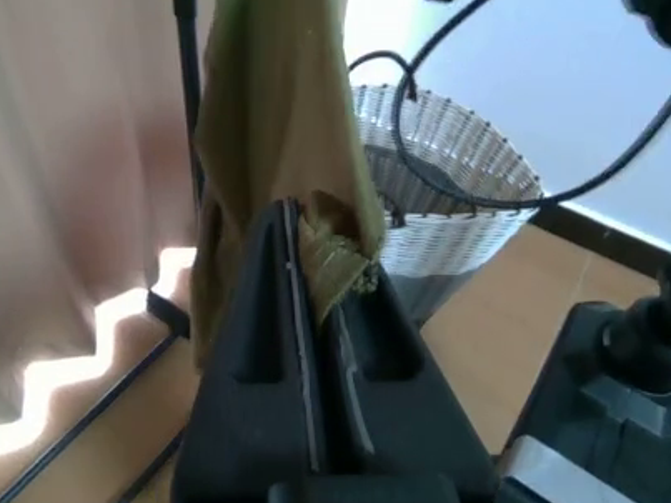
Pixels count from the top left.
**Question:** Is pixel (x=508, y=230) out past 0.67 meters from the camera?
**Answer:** yes

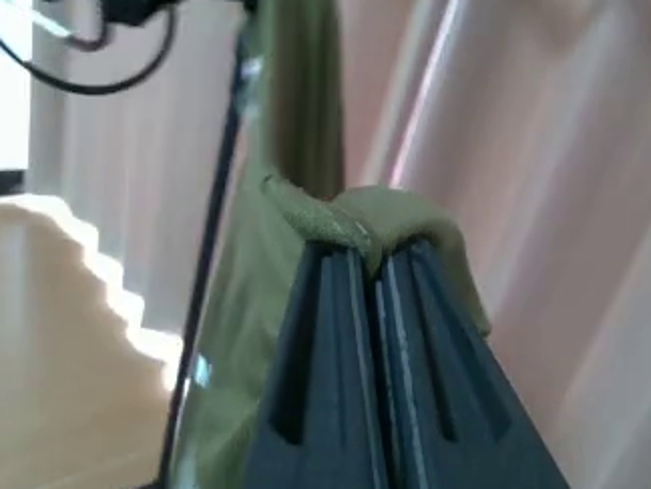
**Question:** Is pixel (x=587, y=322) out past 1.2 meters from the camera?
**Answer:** no

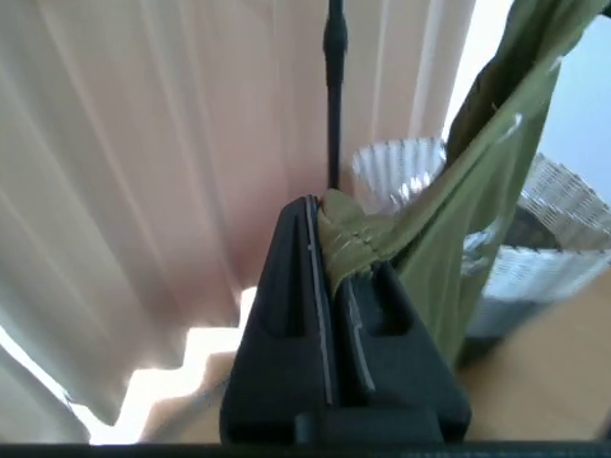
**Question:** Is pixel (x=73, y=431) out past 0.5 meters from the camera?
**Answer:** yes

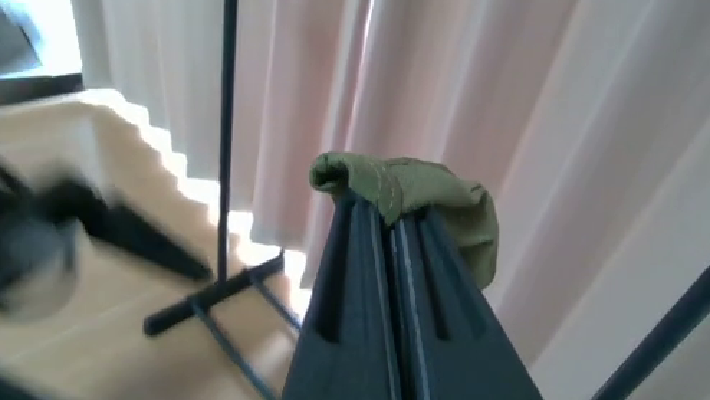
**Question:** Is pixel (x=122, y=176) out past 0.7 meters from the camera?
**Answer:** yes

